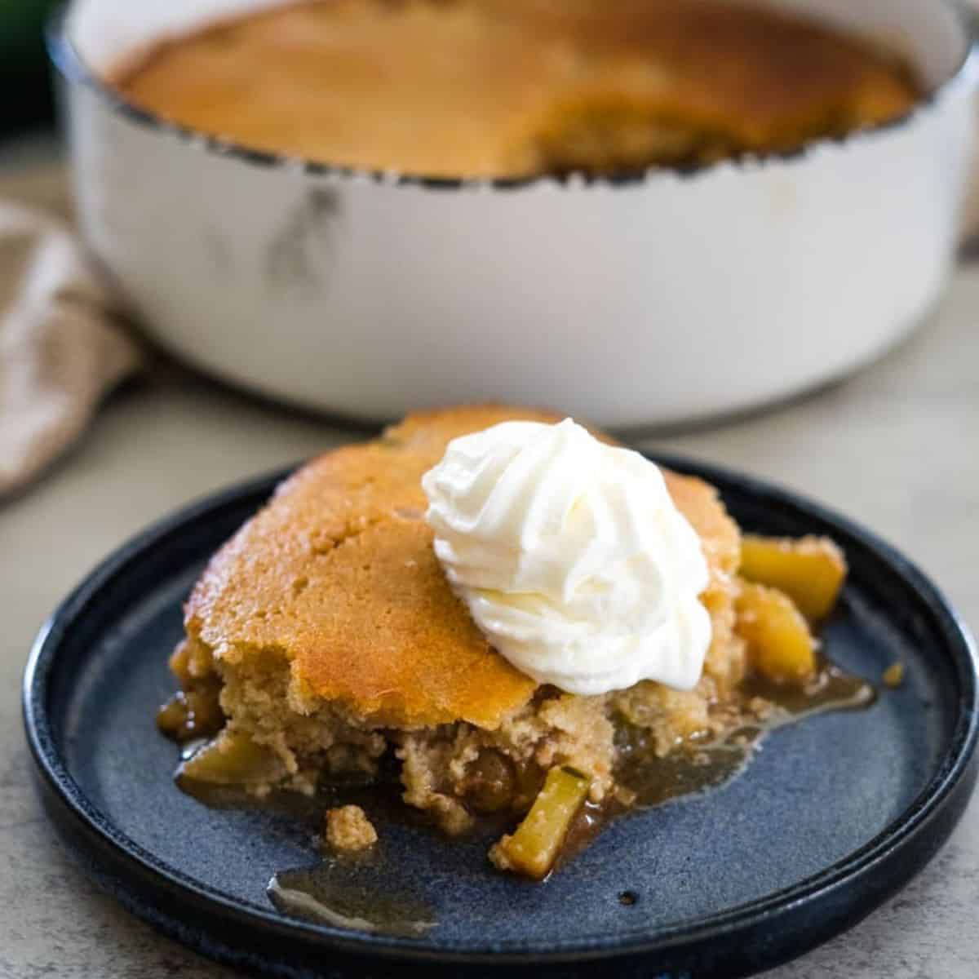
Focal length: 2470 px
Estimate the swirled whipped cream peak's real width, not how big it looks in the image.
4.5 cm wide.
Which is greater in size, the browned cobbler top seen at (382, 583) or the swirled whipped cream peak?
The browned cobbler top.
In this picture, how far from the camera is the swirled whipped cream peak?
Looks like 45.9 cm.
